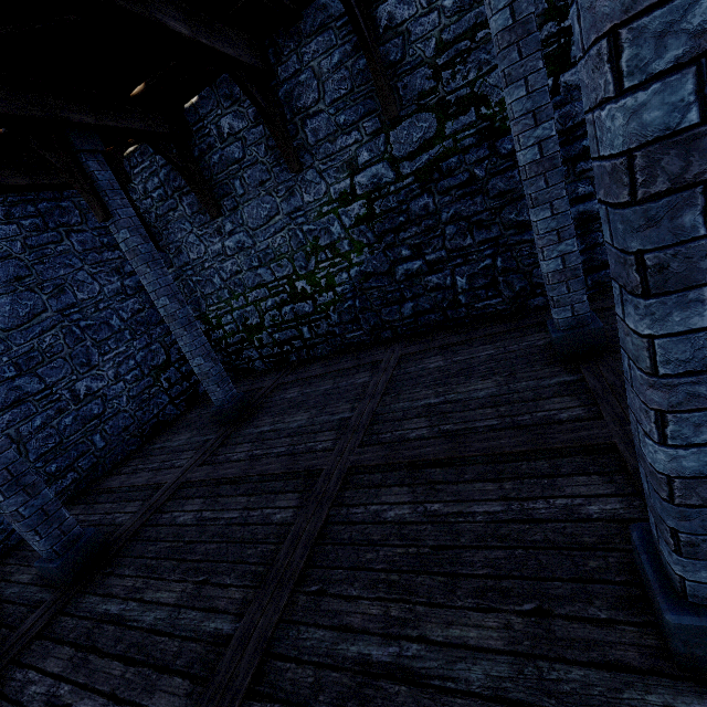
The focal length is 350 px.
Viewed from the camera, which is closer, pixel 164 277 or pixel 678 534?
pixel 678 534

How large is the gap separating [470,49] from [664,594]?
699 cm

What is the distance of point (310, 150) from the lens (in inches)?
270

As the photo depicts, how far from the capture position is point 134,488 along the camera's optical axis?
6.02 meters

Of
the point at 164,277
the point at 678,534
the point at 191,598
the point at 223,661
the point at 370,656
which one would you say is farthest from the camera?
the point at 164,277

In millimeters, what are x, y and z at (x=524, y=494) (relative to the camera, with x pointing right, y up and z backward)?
(1430, -1180, -2961)

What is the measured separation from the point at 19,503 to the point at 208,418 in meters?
3.91

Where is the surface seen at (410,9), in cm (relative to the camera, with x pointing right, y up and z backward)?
(88, 534, -549)

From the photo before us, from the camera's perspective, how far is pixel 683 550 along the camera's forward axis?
4.99ft

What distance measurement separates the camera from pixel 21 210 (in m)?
7.02

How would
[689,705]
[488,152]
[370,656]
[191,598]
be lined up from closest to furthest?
[689,705] < [370,656] < [191,598] < [488,152]

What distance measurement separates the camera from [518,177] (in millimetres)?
5672

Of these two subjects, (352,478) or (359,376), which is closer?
(352,478)

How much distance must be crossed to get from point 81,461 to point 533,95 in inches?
363

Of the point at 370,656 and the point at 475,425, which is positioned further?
the point at 475,425

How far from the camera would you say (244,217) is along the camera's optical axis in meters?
7.91

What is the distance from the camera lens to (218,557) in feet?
12.2

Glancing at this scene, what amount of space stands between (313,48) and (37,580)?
29.7 ft

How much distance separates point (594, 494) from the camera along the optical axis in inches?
107

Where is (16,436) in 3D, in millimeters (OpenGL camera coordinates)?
(-5911, -1461, -6191)

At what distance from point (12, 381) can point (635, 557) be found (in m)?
8.86

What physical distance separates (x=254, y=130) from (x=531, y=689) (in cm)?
858

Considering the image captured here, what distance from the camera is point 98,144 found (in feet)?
18.8
